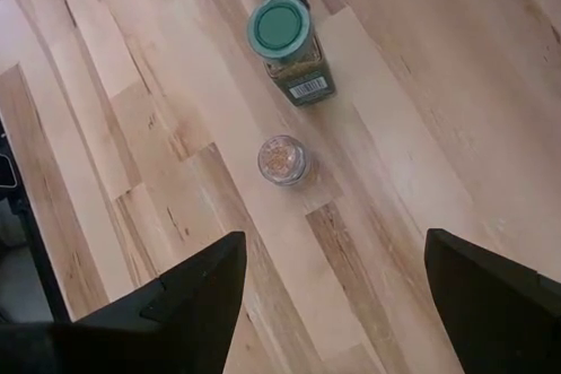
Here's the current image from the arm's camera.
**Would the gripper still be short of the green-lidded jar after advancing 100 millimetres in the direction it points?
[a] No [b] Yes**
[b] Yes

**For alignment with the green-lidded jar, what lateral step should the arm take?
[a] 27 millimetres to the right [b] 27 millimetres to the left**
[b] 27 millimetres to the left

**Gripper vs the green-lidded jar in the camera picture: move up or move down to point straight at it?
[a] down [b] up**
[b] up

